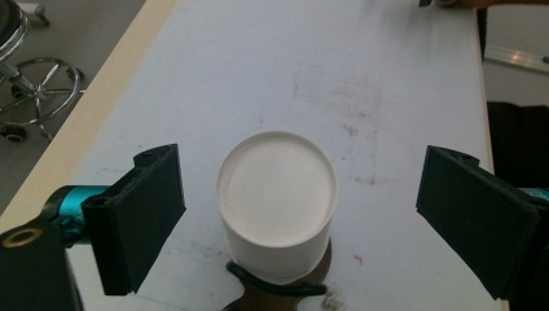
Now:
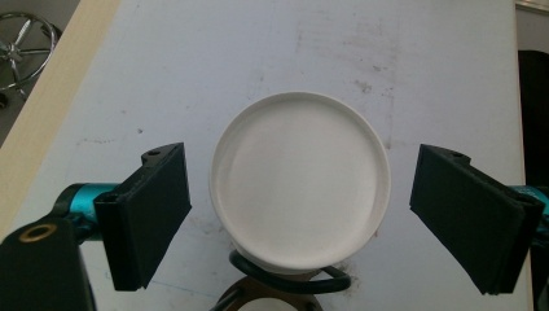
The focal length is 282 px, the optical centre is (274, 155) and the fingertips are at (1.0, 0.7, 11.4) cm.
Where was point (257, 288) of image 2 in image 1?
[248, 306]
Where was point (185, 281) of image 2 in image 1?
[184, 301]
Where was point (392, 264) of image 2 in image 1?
[376, 291]
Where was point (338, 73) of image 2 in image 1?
[328, 118]
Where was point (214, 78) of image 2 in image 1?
[220, 119]
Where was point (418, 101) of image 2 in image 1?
[399, 144]
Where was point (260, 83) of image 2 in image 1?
[261, 125]
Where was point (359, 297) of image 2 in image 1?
out of view
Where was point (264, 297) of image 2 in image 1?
out of view
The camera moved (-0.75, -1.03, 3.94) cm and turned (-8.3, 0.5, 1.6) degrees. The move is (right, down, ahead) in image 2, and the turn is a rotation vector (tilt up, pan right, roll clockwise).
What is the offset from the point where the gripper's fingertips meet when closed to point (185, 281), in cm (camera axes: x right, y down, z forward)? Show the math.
Same point in image 1: (184, 301)
Lens distortion: small
Without the rotation = (184, 301) rotated by (8.3, -0.5, -1.6) degrees = (190, 255)
Parallax in y = 255 - 281 = -26 px
Pixels from centre = 255 - 155 = 100 px
Depth = (focal length * move down - pixels from centre * move ahead) / parallax = (282 * (-1.03) - 100 * 3.94) / (-26) = (-290.46 - 394) / (-26) = -684.46 / (-26) = 26.3 cm
Right of the camera = (x - centre x) * depth / focal length = (185 - 274) * 26.3 / 282 = -8.3 cm
Down from the camera = (y - centre y) * depth / focal length = (281 - 155) * 26.3 / 282 = 11.8 cm
Offset = (right, down, depth) - fingertips = (-8.3, 11.8, 26.3) - (1.0, 0.7, 11.4) = (-9.3, 11.1, 14.9) cm
Between the fingers? no
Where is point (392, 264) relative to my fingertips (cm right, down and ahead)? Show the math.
Same point in image 1: (376, 291)
Lens distortion: small
Without the rotation = (376, 291) rotated by (8.3, -0.5, -1.6) degrees = (371, 241)
Parallax in y = 241 - 264 = -23 px
Pixels from centre = 241 - 155 = 86 px
Depth = (focal length * move down - pixels from centre * move ahead) / parallax = (282 * (-1.03) - 86 * 3.94) / (-23) = (-290.46 - 338.84) / (-23) = -629.3 / (-23) = 27.4 cm
Right of the camera: about 11.6 cm
Down from the camera: about 10.7 cm
Offset = (right, down, depth) - fingertips = (11.6, 10.7, 27.4) - (1.0, 0.7, 11.4) = (10.6, 10.0, 16.0) cm
Between the fingers? no
